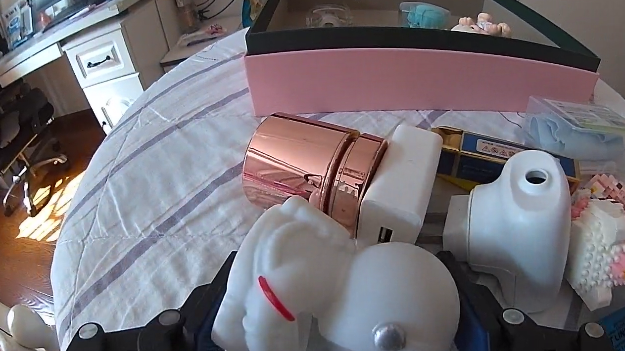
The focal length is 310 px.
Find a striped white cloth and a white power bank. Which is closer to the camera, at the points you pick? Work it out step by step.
Striped white cloth: at (160, 210), depth ≈ 14.2 cm
White power bank: at (396, 199), depth ≈ 10.5 cm
Depths: 10.5 < 14.2
Closer to the camera: white power bank
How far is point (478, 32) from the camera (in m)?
0.223
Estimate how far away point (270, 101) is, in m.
0.194
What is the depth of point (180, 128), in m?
0.189
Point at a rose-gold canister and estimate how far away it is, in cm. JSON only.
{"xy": [327, 164], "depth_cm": 11.5}
